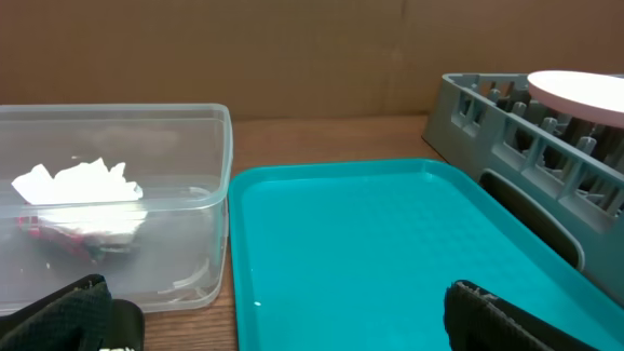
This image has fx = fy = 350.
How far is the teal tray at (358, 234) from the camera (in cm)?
32.6
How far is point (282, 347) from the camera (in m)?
0.256
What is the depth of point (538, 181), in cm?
37.3
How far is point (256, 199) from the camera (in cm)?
41.1
